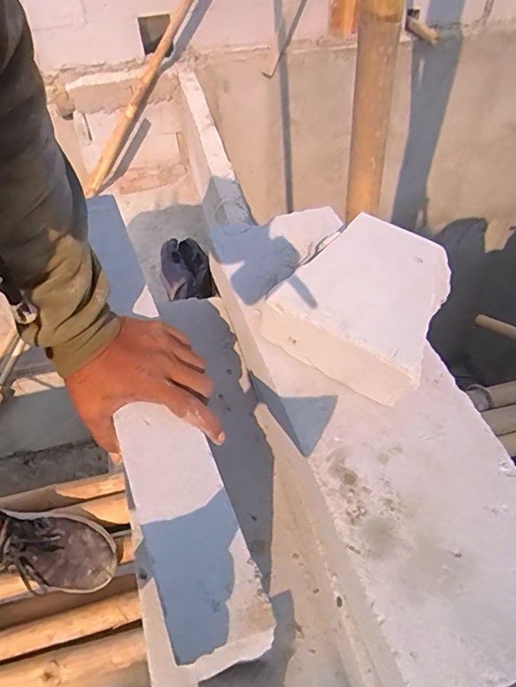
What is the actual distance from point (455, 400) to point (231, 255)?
346 mm

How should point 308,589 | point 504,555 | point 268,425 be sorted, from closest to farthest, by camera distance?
point 504,555 → point 308,589 → point 268,425

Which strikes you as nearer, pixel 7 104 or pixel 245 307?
pixel 7 104

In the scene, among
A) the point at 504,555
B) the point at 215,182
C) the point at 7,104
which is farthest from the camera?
the point at 215,182

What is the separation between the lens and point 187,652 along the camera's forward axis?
0.336m

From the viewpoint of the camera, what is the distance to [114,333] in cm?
46.4

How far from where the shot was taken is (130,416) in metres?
0.448

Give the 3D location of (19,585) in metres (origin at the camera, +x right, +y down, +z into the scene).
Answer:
(-0.406, 0.413, 0.820)

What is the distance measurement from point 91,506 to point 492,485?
0.722 m

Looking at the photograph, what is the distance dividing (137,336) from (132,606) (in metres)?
0.556

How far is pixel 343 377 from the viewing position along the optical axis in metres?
0.522

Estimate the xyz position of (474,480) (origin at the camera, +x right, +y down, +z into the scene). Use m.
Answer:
(0.212, 0.135, 0.473)

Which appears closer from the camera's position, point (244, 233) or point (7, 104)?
point (7, 104)

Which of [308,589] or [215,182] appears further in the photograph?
[215,182]

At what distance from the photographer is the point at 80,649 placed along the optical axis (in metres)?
0.768

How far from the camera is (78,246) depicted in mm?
385

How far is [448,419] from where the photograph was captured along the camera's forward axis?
1.675 feet

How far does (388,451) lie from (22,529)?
64.5 cm

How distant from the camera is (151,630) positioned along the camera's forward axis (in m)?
0.514

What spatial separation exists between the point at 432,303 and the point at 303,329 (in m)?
0.145

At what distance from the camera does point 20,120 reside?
0.982 feet

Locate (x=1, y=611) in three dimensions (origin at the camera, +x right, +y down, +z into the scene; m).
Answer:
(-0.447, 0.468, 0.838)

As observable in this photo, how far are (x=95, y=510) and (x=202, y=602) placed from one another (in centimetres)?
62.5
